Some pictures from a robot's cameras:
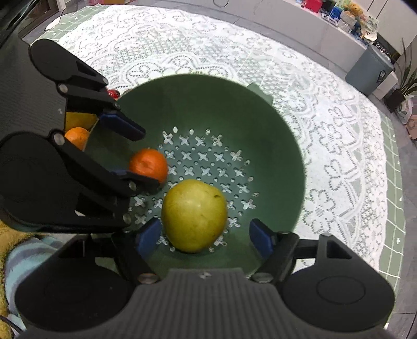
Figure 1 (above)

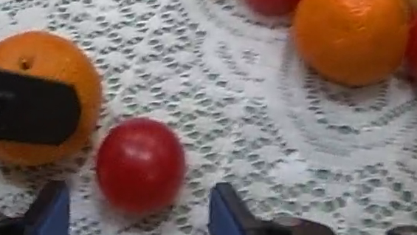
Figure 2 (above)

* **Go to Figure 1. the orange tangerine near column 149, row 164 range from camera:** 19 centimetres
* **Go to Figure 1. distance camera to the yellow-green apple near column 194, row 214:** 14 centimetres
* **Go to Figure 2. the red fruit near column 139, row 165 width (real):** 3 centimetres
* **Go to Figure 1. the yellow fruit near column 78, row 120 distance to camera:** 20 centimetres
